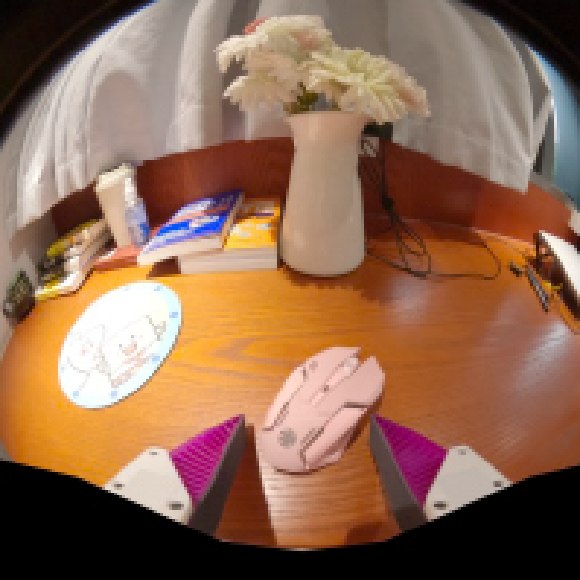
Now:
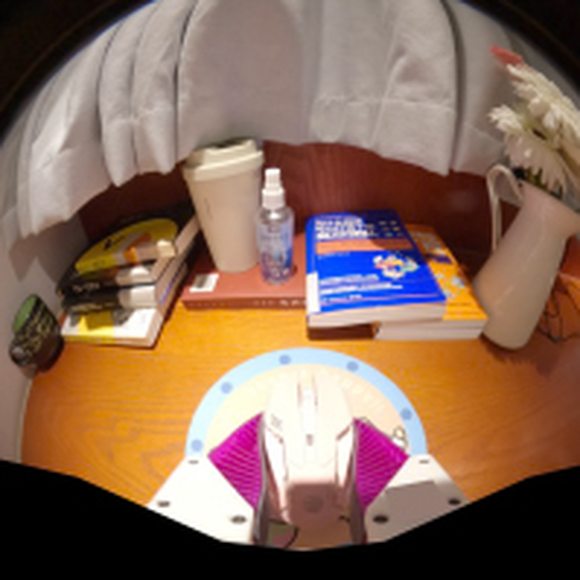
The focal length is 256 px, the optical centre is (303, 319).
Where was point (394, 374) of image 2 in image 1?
[183, 292]
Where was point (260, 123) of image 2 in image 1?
[133, 152]
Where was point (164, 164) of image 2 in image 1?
[79, 185]
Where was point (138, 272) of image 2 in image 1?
[73, 250]
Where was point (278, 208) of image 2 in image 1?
[133, 198]
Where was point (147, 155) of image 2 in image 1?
[73, 182]
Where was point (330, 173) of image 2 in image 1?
[190, 172]
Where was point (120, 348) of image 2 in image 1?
[61, 298]
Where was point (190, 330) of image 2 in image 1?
[94, 282]
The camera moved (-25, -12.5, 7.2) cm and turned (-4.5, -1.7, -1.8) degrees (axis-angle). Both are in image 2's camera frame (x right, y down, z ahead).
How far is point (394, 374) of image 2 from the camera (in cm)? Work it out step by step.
In image 1: (183, 292)
Lens distortion: too large to triangulate
Estimated depth: about 25.2 cm
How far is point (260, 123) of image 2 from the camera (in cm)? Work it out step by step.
In image 1: (133, 152)
Lens distortion: too large to triangulate
Estimated depth: about 22.0 cm
